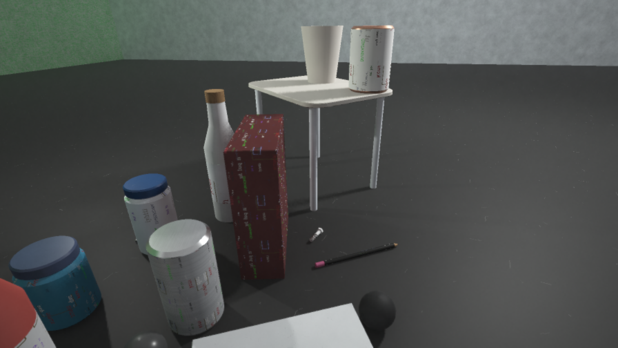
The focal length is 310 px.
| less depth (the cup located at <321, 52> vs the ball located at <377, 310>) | the ball |
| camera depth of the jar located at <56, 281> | 34 cm |
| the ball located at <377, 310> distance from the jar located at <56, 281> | 36 cm |
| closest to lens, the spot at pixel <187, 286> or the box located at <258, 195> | the spot at pixel <187, 286> |
